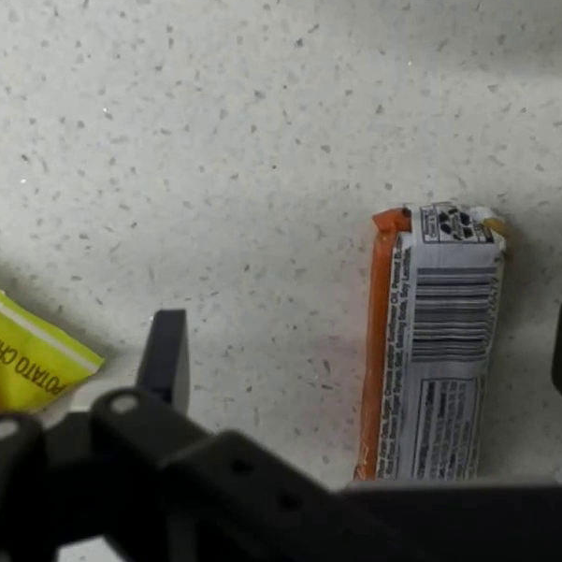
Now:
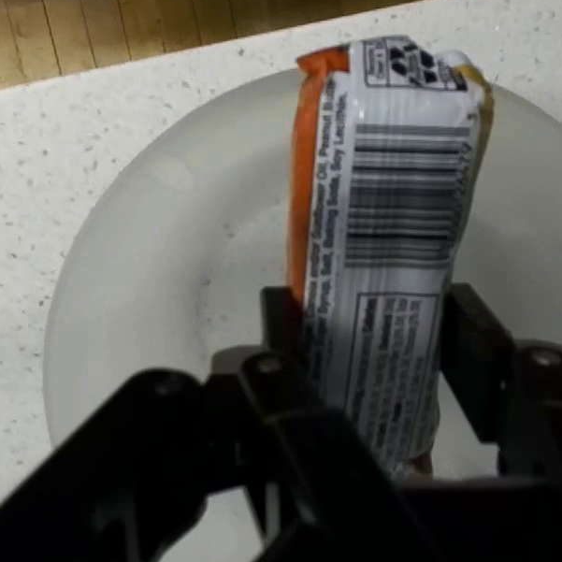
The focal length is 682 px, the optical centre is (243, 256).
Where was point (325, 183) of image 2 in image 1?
moved
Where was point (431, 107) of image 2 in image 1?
moved
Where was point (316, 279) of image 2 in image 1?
moved
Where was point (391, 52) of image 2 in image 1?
moved
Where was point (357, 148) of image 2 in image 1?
moved
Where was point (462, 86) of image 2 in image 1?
moved
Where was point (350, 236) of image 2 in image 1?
moved
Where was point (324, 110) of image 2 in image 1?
moved
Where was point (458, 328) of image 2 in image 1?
on the gripper
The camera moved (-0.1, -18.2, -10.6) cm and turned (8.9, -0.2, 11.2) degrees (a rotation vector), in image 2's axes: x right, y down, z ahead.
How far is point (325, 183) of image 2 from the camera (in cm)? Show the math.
Match in image 1: it moved, so can't triangulate
Estimated depth ≈ 14.4 cm
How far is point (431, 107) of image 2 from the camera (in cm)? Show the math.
Match in image 1: it moved, so can't triangulate
Estimated depth ≈ 13.7 cm
